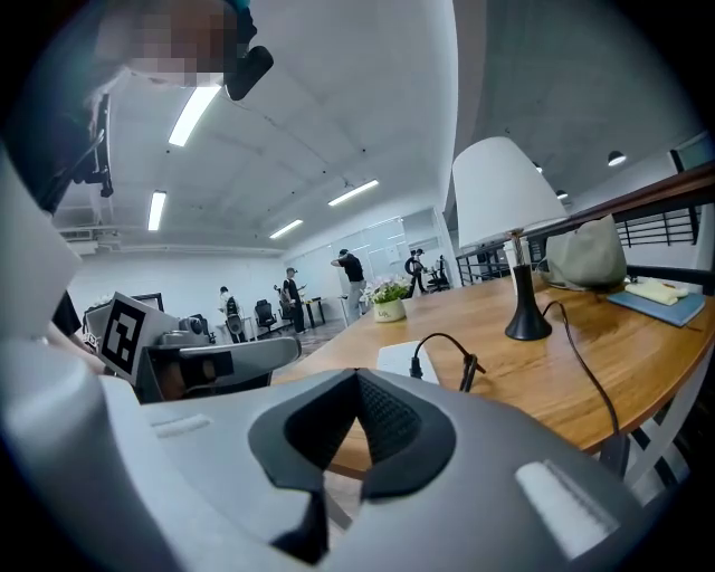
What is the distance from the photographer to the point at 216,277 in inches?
150.48

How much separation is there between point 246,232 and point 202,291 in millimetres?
2078

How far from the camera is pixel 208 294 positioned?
3571 mm

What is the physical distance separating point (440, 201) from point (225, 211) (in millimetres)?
5484

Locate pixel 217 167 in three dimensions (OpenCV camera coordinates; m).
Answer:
(-2.630, -2.245, 2.231)

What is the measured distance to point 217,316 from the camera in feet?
11.904

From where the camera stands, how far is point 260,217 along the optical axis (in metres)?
4.426

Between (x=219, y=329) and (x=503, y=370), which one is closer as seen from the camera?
(x=503, y=370)

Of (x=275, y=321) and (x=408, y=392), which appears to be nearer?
(x=408, y=392)

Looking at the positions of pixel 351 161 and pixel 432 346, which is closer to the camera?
pixel 432 346

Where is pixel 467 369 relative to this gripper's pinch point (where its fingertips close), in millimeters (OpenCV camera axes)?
(137, 45, 60)

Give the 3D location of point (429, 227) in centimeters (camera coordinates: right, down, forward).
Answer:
(190.1, -153.9, 409.1)

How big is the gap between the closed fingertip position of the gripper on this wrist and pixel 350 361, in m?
0.307

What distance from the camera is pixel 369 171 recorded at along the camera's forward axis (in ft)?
12.072

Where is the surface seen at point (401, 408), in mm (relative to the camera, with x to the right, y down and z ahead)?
(21, 57, 67)

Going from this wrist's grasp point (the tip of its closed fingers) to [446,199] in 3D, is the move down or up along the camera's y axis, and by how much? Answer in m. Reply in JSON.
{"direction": "up", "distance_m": 1.784}

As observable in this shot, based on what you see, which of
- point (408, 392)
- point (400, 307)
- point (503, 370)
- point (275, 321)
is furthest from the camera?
point (275, 321)

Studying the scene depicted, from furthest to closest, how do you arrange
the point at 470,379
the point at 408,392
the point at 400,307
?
the point at 400,307 → the point at 470,379 → the point at 408,392

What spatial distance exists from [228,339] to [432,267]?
5.680 metres

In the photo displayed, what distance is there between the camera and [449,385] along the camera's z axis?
0.673 feet

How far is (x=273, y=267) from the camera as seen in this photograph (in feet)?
17.652

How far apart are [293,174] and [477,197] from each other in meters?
4.141

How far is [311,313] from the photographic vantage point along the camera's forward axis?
15.654 ft

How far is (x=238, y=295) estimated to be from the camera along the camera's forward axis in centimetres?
424.3

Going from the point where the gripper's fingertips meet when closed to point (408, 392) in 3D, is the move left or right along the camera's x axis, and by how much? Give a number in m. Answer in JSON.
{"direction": "right", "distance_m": 0.032}

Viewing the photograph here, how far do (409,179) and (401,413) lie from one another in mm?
4823

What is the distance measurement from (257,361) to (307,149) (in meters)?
3.796
